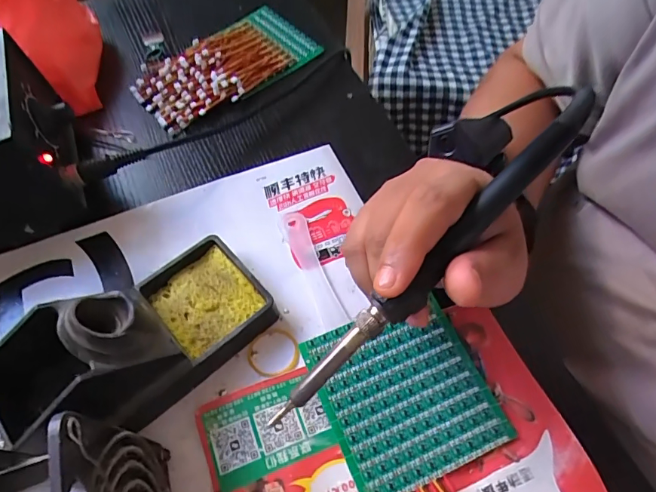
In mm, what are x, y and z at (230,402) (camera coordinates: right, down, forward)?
(-58, 93, 266)

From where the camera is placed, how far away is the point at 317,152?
36.8cm

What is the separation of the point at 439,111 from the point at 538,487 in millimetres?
562

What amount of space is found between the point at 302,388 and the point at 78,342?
11.2 cm

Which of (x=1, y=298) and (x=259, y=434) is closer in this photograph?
(x=259, y=434)

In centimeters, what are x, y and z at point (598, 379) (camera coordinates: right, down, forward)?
(18.5, 9.2, 30.7)

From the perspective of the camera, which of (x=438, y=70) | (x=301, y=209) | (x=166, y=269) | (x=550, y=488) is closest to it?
(x=550, y=488)

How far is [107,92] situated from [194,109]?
0.270ft

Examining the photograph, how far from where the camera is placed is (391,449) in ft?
0.833

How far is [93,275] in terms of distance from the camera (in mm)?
312

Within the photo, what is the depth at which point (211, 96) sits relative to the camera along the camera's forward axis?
388 mm

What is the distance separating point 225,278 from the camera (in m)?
0.295

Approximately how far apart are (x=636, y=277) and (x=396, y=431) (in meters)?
0.195

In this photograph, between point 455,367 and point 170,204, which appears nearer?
point 455,367

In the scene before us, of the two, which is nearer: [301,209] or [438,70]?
[301,209]

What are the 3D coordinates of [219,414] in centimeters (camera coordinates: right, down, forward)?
(-6.4, 9.9, 26.3)

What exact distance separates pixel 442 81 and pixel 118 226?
0.509m

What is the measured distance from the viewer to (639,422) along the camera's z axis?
10.98 inches

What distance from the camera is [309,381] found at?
0.643 ft

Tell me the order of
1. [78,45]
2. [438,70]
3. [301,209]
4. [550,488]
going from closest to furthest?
[550,488] < [301,209] < [78,45] < [438,70]

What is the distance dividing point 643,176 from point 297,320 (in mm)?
241

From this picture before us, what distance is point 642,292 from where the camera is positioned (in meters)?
0.296

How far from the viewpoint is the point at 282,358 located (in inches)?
11.21
